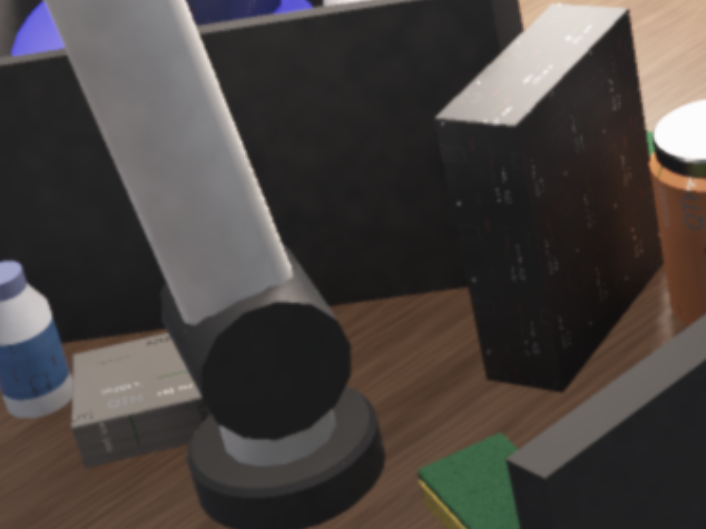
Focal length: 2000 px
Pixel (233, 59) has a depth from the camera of 1.31 meters.
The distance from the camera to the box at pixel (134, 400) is 1.29 meters.
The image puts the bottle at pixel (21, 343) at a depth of 1.33 meters.
